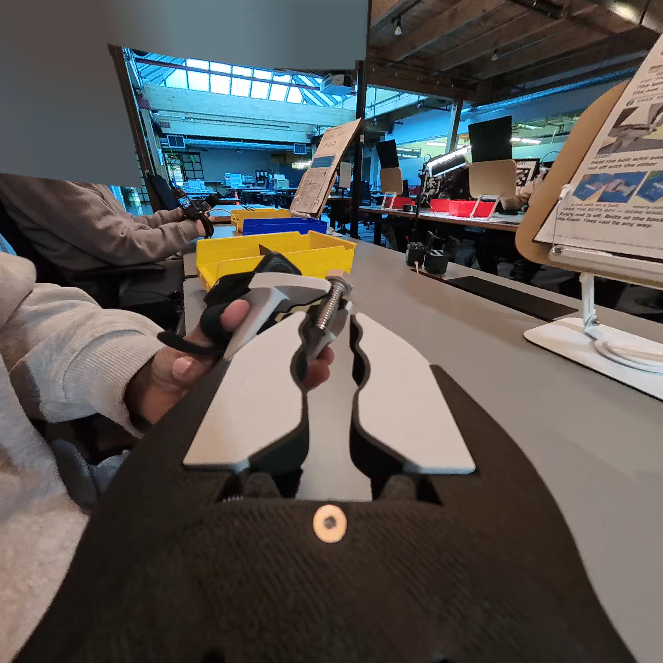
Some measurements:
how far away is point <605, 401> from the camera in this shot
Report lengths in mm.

About 313 mm.

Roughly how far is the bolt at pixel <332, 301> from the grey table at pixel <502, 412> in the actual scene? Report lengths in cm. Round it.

Estimated: 26 cm.

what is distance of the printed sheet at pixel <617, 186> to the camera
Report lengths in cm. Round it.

That's 33 cm.

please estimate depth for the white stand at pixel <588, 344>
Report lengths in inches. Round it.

About 17 in.

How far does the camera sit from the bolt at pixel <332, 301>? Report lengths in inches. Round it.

Looks like 6 in.

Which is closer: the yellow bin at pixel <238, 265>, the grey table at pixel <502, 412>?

The grey table is closer.

